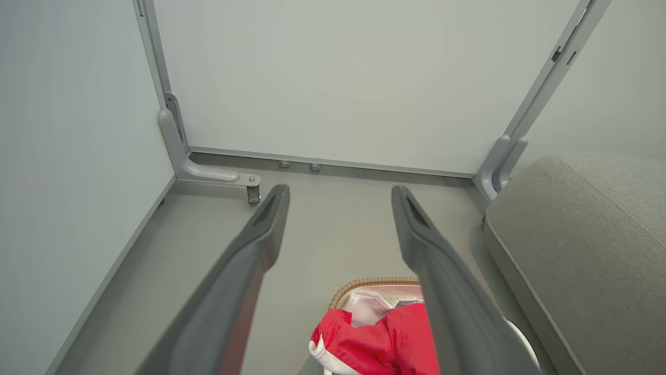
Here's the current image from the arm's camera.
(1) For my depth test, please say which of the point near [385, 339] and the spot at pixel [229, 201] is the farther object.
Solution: The spot at pixel [229, 201]
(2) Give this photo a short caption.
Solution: Gripper above a basket of red fabric
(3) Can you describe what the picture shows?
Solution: Two dark gripper fingers reach over a grey floor toward a basket holding red and white cloth, with pale panels on metal frames behind and a grey upholstered piece of furniture on the right.
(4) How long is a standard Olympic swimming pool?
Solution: A standard Olympic swimming pool is 50 metres long.
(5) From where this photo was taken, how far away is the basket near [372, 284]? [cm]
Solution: About 42.0 cm
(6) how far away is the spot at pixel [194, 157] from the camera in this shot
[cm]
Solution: About 77.9 cm
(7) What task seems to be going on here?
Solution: Handling fabric at a basket
